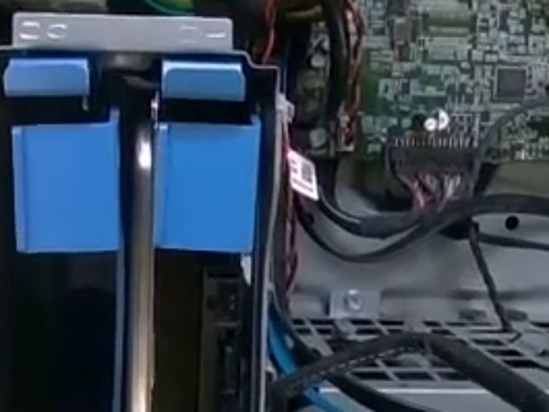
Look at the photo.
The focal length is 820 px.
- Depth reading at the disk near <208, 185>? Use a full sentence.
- The disk near <208, 185> lies at roughly 16.7 centimetres from the camera.
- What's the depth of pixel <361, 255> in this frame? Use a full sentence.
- Pixel <361, 255> has a depth from the camera of 32.3 centimetres.
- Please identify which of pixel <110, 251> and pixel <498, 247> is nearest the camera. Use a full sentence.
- Of pixel <110, 251> and pixel <498, 247>, nearest the camera position is pixel <110, 251>.
